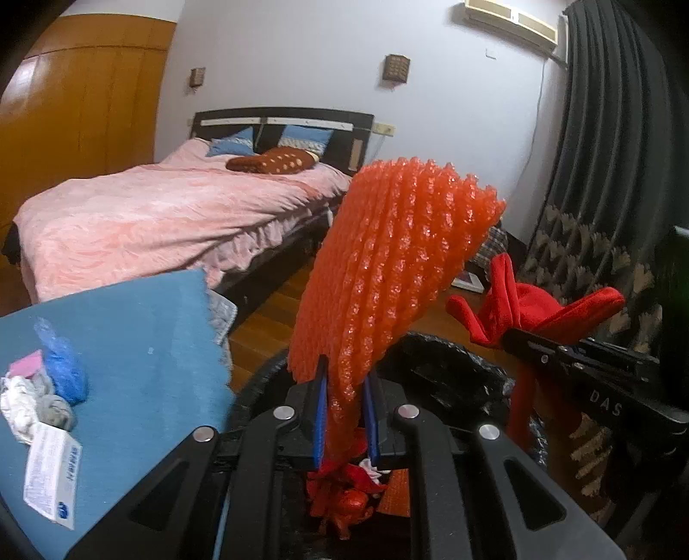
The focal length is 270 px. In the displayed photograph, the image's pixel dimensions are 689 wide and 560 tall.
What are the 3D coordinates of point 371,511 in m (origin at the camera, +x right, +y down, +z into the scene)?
(0.038, 0.304, 0.275)

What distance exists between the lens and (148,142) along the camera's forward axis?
2233mm

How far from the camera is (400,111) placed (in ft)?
5.44

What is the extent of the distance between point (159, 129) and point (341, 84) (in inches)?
93.87

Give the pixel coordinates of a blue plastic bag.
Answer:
(64, 370)

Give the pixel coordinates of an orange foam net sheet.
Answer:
(387, 275)

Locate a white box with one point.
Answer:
(51, 474)

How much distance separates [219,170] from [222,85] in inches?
60.17

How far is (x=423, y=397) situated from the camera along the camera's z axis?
361 mm

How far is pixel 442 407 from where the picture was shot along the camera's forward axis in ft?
1.13

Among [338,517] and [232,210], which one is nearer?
[338,517]

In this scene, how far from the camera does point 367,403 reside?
0.279ft

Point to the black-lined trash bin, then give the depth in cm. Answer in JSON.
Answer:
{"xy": [456, 366], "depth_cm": 34.0}

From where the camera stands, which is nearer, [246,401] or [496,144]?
[246,401]

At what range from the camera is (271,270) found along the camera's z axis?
1.16 meters

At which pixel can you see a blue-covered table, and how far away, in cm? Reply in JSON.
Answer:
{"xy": [142, 344], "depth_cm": 26.6}

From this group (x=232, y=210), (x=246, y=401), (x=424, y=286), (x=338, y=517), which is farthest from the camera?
(x=232, y=210)

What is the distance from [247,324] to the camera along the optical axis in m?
1.06

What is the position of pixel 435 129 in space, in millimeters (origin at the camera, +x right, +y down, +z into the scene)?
(696, -1253, 1652)

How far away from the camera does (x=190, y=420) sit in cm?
20.7

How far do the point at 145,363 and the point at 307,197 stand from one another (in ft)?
3.86
